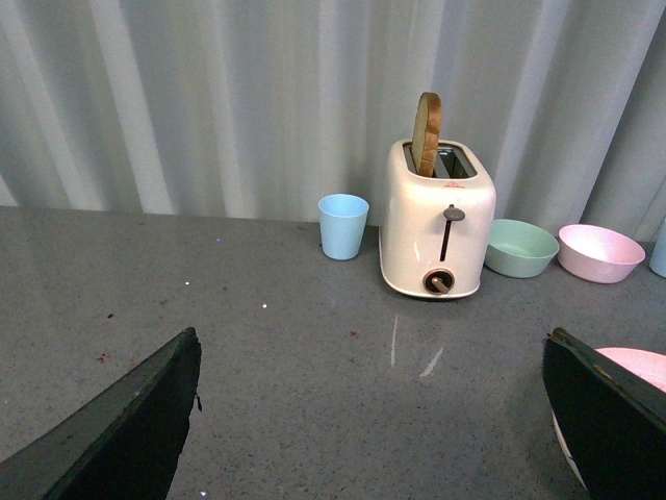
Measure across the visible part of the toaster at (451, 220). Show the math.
True span ≈ 13.4 cm
Edges: (385, 213), (490, 225)
Span in the image = √((490 - 385)² + (225 - 213)²) = 106 px
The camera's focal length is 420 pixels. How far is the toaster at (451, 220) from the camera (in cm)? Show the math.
Distance from the camera = focal length · true span / span in the image = 420 · 13.4 / 106 = 53.1 cm
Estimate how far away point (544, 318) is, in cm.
55.3
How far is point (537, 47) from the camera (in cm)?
58.7
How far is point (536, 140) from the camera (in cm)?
68.3
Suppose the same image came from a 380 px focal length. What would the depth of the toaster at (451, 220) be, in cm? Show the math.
Distance from the camera = focal length · true span / span in the image = 380 · 13.4 / 106 = 48.0 cm
